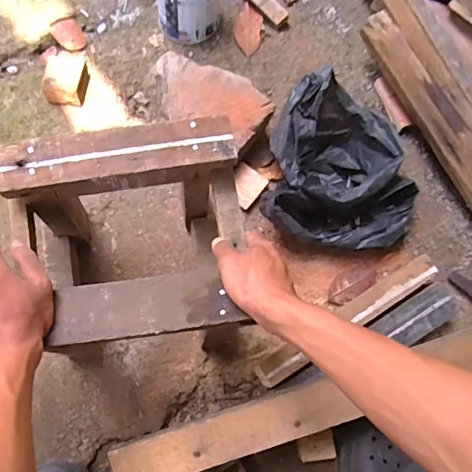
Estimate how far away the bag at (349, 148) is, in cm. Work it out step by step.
Edge pixels: (332, 68), (332, 249)
Real size ≈ 27.9 cm
Size in pixels = 249 - 68 = 181 px
Focal length ≈ 470 px
Distance = focal length * real size / size in pixels = 470 * 27.9 / 181 = 72.4 cm
